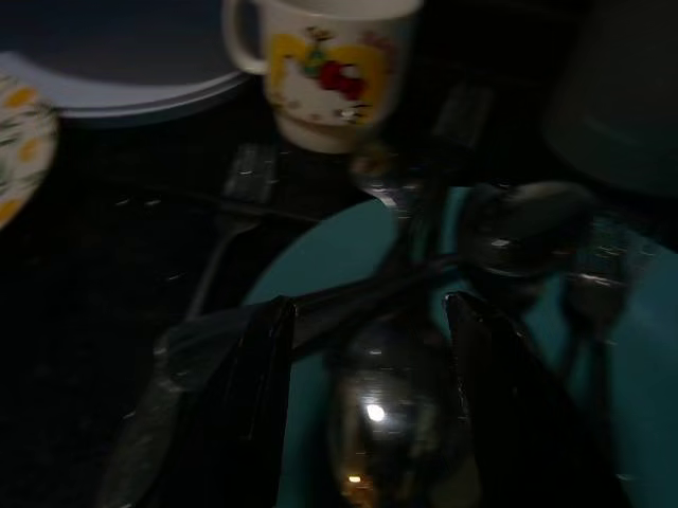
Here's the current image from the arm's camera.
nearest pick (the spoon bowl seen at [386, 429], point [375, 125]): spoon bowl seen at [386, 429]
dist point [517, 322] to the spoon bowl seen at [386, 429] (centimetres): 7.6
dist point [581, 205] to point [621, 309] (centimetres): 4.8
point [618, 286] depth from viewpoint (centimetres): 18.4
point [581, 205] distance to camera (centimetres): 19.2
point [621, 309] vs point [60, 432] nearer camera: point [60, 432]
